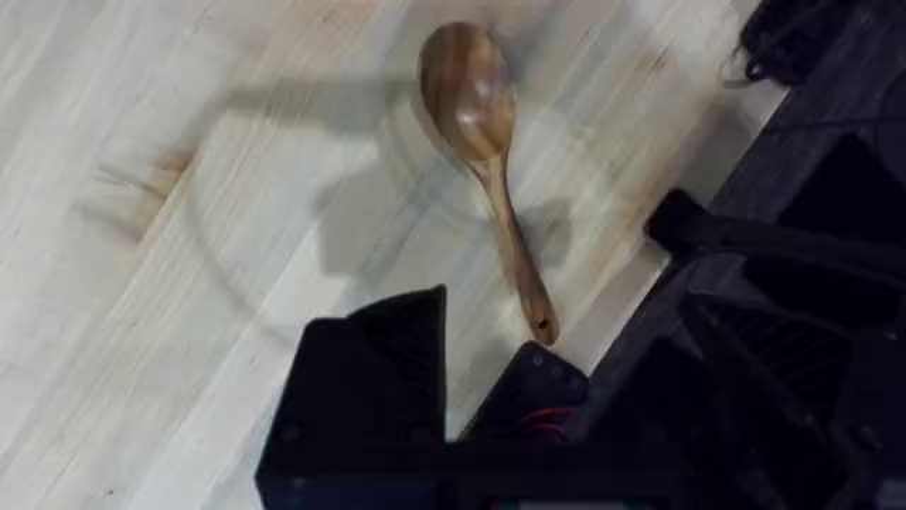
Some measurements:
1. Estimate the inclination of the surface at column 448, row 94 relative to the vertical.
66°
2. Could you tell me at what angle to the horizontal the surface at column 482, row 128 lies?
17°
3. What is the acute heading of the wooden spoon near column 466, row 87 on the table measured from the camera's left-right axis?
70°
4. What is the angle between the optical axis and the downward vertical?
16°
